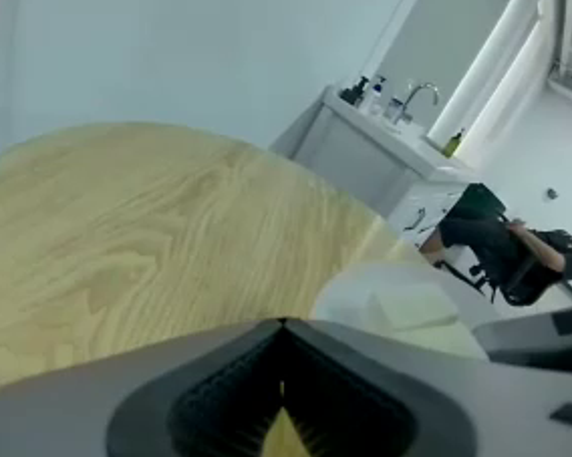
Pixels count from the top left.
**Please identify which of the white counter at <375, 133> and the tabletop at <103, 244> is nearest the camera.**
The tabletop, it seems.

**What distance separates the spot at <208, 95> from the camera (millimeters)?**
698 millimeters.

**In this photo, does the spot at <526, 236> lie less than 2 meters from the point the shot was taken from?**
Yes

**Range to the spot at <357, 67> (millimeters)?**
Depth: 949 millimeters.

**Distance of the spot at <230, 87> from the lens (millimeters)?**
About 718 millimeters.

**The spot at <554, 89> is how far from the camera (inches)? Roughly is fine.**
Approximately 118 inches.

